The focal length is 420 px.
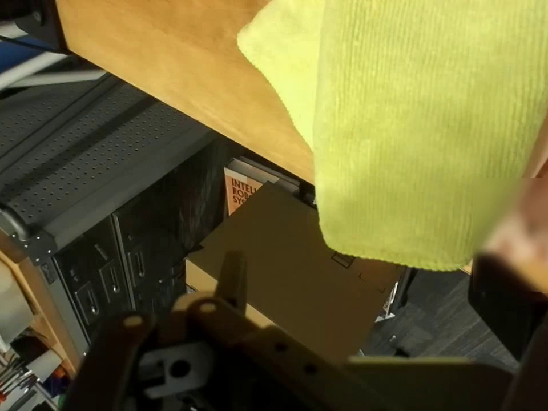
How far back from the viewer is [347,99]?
16.2 centimetres

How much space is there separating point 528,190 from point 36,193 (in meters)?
1.12

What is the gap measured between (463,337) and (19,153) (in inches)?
66.47

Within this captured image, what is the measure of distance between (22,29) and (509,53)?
0.50 m

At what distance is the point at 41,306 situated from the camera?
3.625 feet

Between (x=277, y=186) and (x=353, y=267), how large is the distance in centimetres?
24.5

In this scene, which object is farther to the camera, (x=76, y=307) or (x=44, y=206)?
(x=76, y=307)

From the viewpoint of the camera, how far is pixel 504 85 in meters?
0.13

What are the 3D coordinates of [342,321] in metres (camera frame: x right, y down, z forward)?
(0.119, 0.202, 0.729)

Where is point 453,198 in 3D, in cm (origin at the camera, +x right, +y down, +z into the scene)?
(6.5, -0.2, 15.0)

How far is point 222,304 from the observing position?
11.7 cm

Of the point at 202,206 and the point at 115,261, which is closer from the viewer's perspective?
the point at 115,261

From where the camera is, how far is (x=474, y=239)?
0.15 meters

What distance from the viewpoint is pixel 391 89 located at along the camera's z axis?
0.15 metres

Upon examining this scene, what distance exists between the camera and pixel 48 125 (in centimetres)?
104.6

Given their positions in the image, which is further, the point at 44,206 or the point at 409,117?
the point at 44,206

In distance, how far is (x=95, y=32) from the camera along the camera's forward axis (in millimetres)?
417

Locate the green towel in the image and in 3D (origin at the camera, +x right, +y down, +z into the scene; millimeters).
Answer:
(428, 125), at (55, -28, 148)
